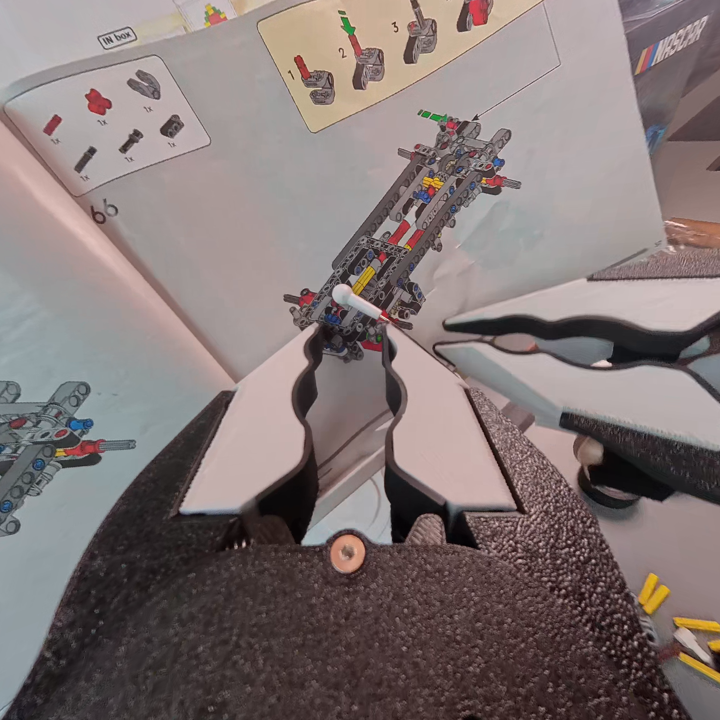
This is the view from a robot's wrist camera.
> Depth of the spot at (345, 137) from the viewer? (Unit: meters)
Maybe 0.15 meters.
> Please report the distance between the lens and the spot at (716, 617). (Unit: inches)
It's 8 inches away.
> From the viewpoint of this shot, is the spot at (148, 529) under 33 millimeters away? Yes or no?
No.
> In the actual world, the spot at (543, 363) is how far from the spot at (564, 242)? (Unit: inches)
approx 5 inches
